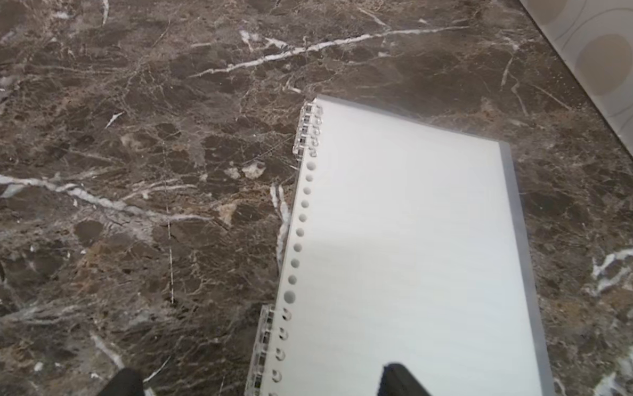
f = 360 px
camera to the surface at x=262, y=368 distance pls 0.189 metres
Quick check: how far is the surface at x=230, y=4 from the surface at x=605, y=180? 0.339 metres
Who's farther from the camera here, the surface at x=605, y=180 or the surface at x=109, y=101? The surface at x=605, y=180
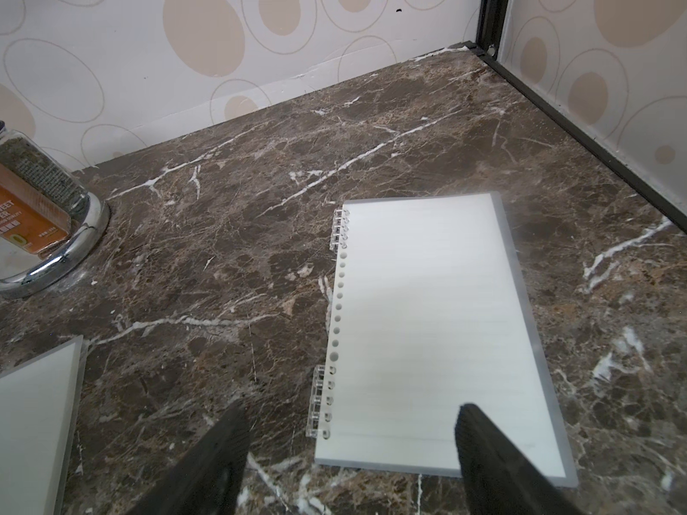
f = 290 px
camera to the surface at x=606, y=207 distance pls 0.244 metres
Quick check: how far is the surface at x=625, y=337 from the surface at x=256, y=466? 0.263 metres
